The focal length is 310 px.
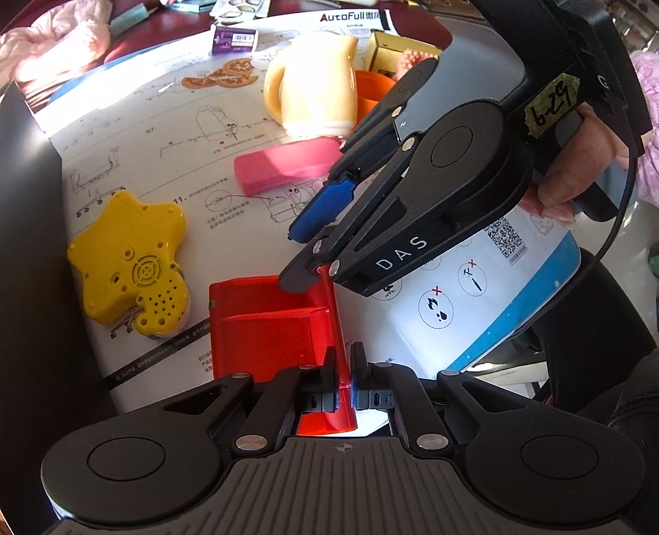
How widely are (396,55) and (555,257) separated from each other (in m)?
0.295

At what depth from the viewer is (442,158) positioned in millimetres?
91

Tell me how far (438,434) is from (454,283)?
7.57 inches

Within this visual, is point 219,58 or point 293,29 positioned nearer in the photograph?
point 219,58

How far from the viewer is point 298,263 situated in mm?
162

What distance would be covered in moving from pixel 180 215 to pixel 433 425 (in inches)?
7.50

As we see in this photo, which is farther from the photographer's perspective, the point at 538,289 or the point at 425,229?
the point at 538,289

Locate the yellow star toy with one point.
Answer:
(128, 264)

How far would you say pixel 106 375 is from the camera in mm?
151

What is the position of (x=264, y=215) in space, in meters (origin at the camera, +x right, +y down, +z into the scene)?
(-0.059, -0.048, 0.225)

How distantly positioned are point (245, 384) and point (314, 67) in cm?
22.6

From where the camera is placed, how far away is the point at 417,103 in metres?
0.122

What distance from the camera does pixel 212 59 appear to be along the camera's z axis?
1.015 ft

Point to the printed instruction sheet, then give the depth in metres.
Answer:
(173,136), 0.241 metres

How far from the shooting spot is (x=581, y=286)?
0.958ft

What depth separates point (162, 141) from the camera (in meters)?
0.236

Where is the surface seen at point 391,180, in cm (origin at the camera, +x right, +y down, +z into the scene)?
(1.9, -3.8, 11.4)

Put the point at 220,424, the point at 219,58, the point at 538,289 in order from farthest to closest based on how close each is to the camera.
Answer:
the point at 219,58 → the point at 538,289 → the point at 220,424

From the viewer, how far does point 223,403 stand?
0.248 feet
